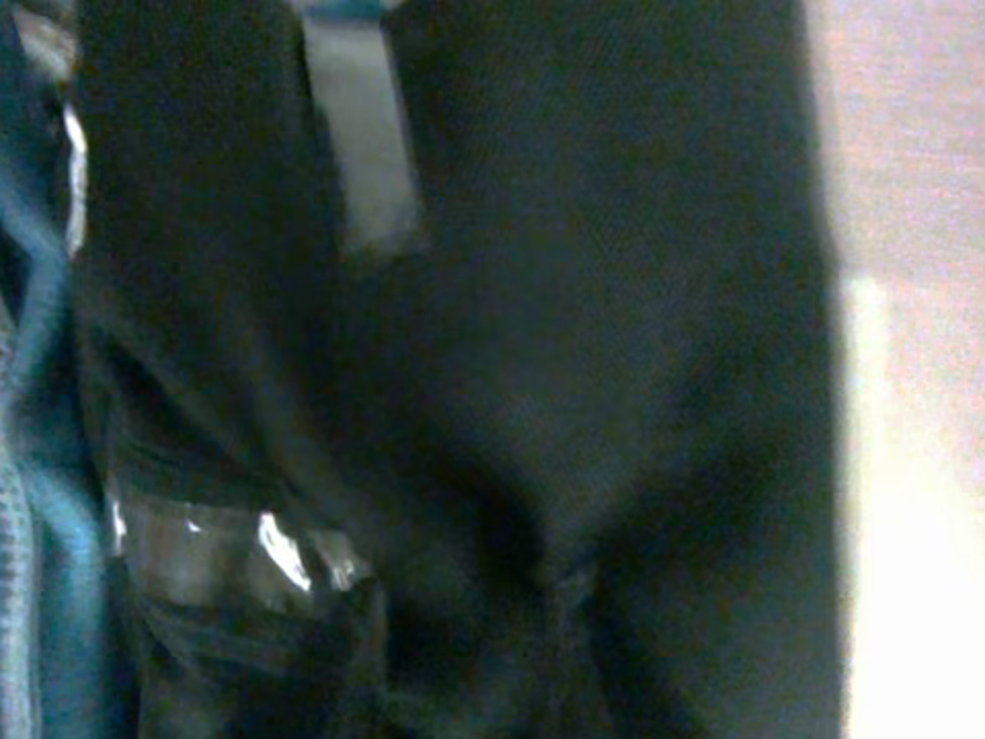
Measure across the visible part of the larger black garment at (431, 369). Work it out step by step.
Real size ≈ 15.8 cm
Edges: (87, 369), (832, 369)
Size in pixels = 832 − 87 = 745 px
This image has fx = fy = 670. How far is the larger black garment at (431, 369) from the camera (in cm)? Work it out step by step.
Distance from the camera = focal length × real size / size in pixels = 670 × 15.8 / 745 = 14.2 cm
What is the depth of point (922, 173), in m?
0.213
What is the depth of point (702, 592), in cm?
15.0
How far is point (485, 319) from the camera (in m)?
0.141
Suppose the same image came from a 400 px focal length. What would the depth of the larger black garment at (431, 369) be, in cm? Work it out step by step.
Distance from the camera = focal length × real size / size in pixels = 400 × 15.8 / 745 = 8.5 cm
